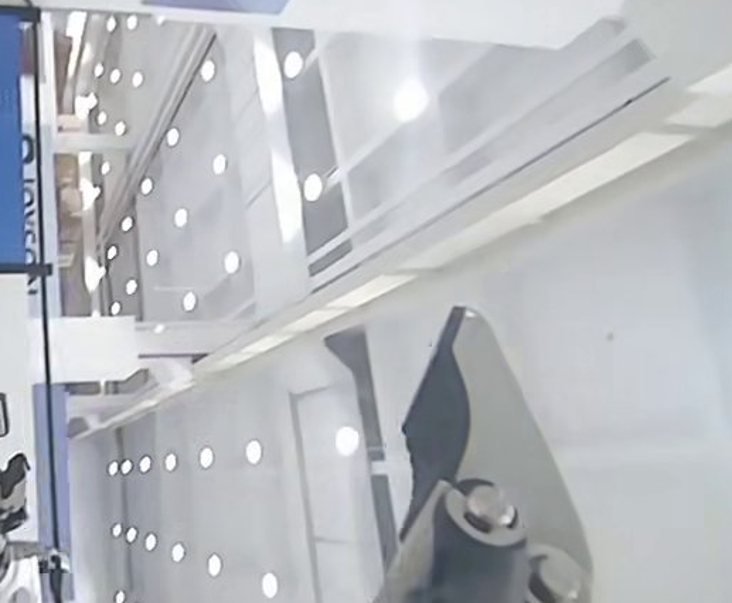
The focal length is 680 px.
Find the difference in distance from the camera, the point at (x=343, y=313) versus the point at (x=661, y=228). Measure in metres. Reply in plain English.
Compared with the point at (x=661, y=228), the point at (x=343, y=313) is farther from the lens by 1.10 metres.
How much distance lies between the point at (x=96, y=532) and the point at (x=343, y=313), point to point (metres)? Reply in plain English.
Taking depth into account, the point at (x=96, y=532) and the point at (x=343, y=313) are 3.52 metres apart.
Please tell me the depth of the point at (x=254, y=368) as seen from the camera. Measure in metres. Reply in plain English.
Along the camera's viewing axis, the point at (x=254, y=368) is 6.78 metres out.
Estimate how far from the lens the point at (x=96, y=532) is. Measure in metres. Reply in plain English.
The camera sees the point at (x=96, y=532) at a depth of 6.82 metres.
